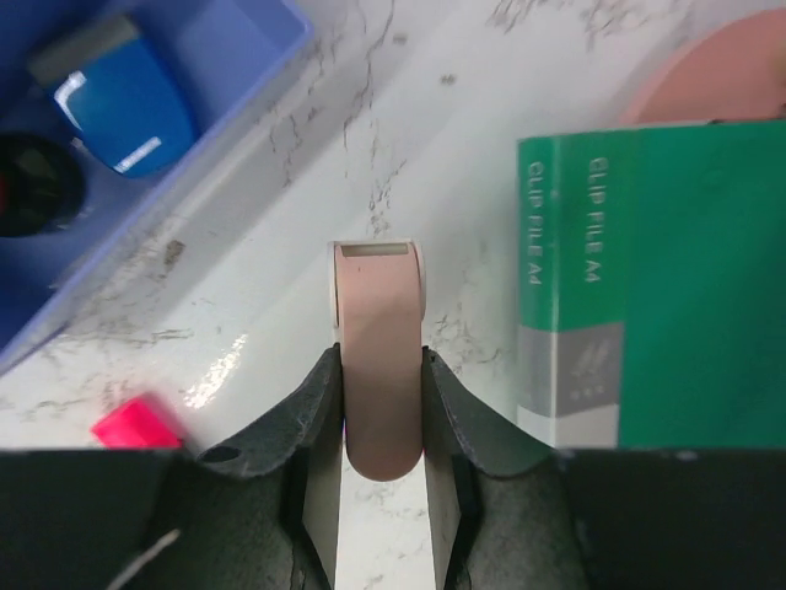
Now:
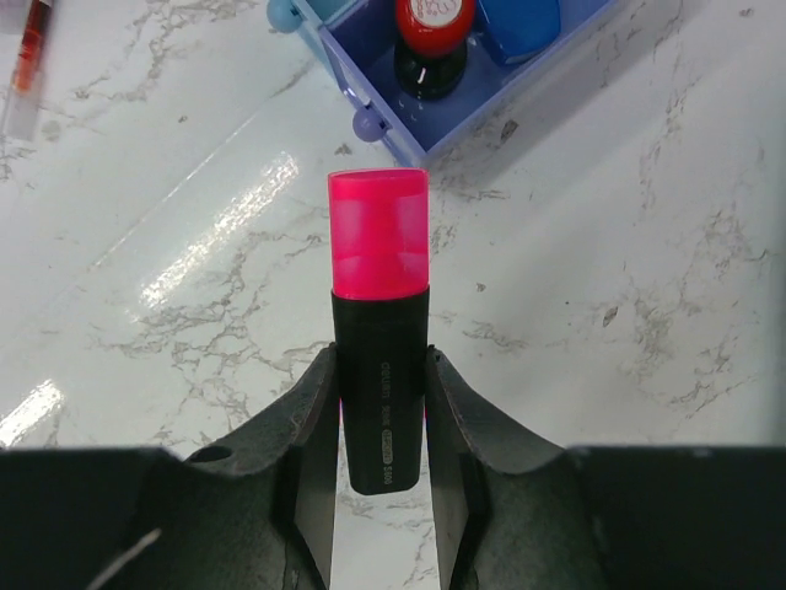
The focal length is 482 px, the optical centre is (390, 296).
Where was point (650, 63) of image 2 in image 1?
[341, 149]
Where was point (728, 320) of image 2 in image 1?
hidden
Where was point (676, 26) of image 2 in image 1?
[366, 100]
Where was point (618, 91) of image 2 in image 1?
[307, 189]
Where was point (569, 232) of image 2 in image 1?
[274, 365]
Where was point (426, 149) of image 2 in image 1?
[62, 295]
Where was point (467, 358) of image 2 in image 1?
hidden
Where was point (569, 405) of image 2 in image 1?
hidden
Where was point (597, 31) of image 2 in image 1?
[267, 112]
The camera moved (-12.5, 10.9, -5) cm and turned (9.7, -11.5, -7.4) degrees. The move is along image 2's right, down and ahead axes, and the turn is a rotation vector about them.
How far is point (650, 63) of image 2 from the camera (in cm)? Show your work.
Match in image 1: (341, 149)
Lens distortion: small
With the camera's turn undone = (341, 149) rotated by (-9.7, 11.5, 7.4) degrees = (452, 236)
Parallax in x = 452 − 650 = -198 px
Pixels from centre = 452 − 390 = 62 px
Depth = (focal length × move right − pixels from centre × move ahead) ÷ parallax = (482 × (-12.5) − 62 × (-5)) ÷ (-198) = (-6025 − (-310)) ÷ (-198) = -5715 ÷ (-198) = 28.9 cm
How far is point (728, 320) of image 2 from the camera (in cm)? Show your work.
Match in image 1: hidden, so can't triangulate
Depth ≈ 29.0 cm
